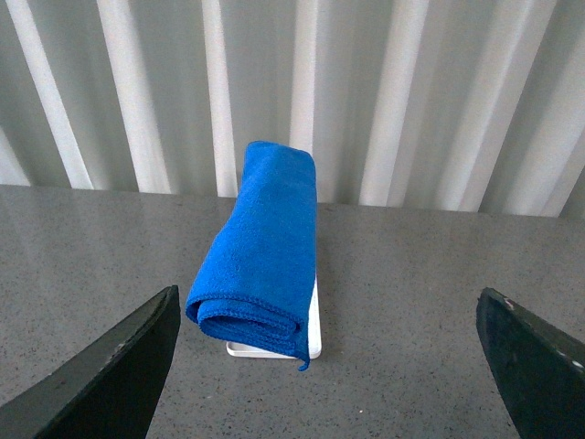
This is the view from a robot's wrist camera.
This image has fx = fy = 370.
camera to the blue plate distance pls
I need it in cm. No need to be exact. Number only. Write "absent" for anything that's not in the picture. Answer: absent
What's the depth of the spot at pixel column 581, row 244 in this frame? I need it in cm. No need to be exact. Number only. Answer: 65
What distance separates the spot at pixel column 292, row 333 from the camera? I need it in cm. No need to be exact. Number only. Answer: 29
